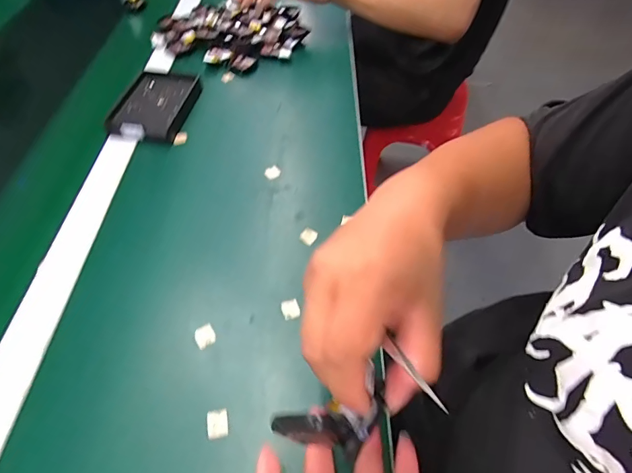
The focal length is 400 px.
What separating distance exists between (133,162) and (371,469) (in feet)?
1.465

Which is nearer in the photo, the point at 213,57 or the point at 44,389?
the point at 44,389

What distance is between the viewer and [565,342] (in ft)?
0.821

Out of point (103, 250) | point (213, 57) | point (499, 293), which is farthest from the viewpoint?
point (213, 57)

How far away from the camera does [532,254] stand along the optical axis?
504mm

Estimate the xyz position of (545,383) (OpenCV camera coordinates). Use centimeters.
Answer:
(15.1, 9.7, 26.4)

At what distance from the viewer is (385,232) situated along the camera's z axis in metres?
0.223

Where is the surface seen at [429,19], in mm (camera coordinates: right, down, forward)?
(211, -404, 749)

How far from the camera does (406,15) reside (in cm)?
72.5

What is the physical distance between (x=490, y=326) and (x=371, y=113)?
0.808 m

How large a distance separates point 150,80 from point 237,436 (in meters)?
0.511

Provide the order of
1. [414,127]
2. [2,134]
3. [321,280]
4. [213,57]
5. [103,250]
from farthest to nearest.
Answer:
1. [2,134]
2. [414,127]
3. [213,57]
4. [103,250]
5. [321,280]

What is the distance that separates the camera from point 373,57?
0.971 m

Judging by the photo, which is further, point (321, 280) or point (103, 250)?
point (103, 250)

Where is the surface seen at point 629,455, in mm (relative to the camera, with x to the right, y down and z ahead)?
(156, 109, 200)

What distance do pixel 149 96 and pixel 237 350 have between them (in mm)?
405

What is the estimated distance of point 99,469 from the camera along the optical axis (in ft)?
0.997

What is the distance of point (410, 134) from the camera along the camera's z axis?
1188mm

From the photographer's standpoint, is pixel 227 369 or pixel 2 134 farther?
pixel 2 134

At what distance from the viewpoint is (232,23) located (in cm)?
70.6

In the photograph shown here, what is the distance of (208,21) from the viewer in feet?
2.356

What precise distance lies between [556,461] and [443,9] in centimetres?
75.3
